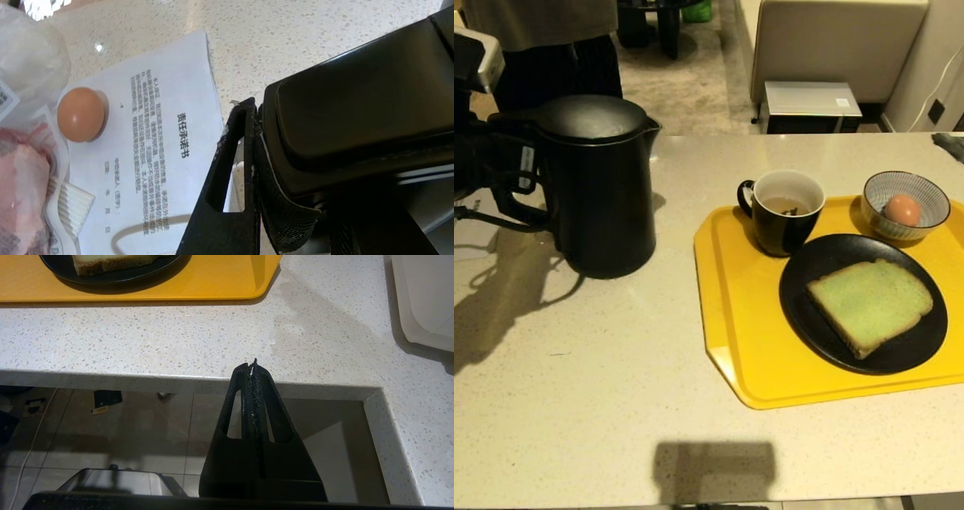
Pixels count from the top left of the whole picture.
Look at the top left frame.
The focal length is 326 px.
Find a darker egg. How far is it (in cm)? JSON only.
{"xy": [80, 114], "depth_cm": 32.6}
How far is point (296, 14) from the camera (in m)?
0.32
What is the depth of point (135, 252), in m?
0.30
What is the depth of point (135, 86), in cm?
35.4
